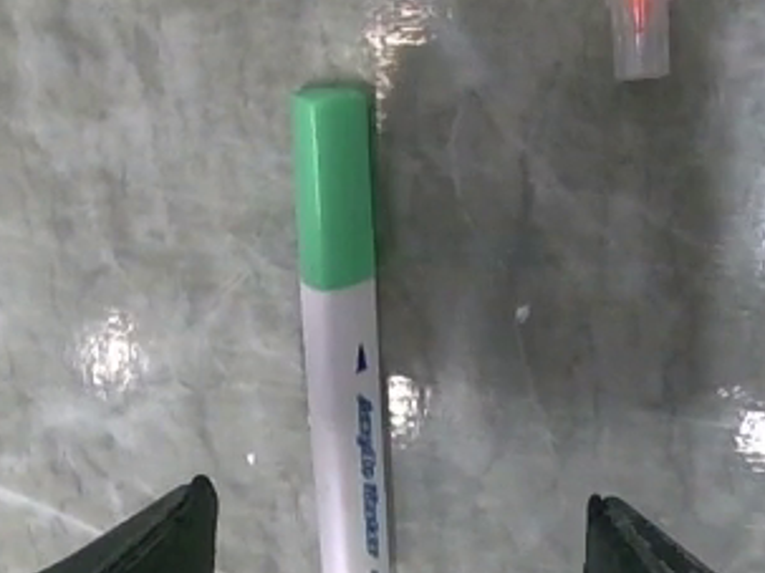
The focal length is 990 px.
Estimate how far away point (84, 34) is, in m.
0.16
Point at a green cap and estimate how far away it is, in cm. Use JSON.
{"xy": [332, 114], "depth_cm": 15.2}
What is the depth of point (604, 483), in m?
0.18
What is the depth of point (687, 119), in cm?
15.0
